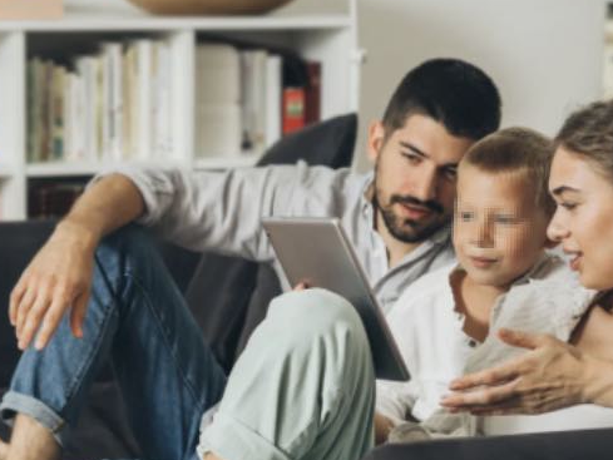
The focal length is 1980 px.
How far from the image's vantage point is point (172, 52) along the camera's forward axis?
4149 mm

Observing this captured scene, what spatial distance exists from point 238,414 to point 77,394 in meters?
0.56

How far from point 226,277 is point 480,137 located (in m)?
0.72

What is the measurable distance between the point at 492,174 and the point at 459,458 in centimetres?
64

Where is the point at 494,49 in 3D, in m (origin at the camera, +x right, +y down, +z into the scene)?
(0.45, -0.43, 4.77)

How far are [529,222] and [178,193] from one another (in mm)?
679

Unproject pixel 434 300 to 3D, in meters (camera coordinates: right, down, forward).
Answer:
(0.16, 0.09, 2.52)

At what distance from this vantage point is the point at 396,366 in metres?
2.35

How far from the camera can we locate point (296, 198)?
3.00 metres

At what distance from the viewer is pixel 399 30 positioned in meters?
4.62

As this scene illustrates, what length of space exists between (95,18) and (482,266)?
5.86 ft

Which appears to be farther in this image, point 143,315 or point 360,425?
point 143,315

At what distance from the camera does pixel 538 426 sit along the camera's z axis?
89.9 inches

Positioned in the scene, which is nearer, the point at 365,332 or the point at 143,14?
the point at 365,332

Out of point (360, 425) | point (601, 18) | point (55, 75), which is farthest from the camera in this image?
point (601, 18)

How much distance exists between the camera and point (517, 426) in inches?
92.6

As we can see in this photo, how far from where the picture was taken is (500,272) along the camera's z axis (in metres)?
2.46

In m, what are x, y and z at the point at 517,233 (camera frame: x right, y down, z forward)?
(0.26, 0.00, 2.43)

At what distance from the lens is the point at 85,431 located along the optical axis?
10.2 feet

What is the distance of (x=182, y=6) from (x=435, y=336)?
5.75 ft

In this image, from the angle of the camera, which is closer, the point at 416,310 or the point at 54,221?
the point at 416,310

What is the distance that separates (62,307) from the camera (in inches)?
102

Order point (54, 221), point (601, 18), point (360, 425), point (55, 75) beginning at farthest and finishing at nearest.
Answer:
1. point (601, 18)
2. point (55, 75)
3. point (54, 221)
4. point (360, 425)
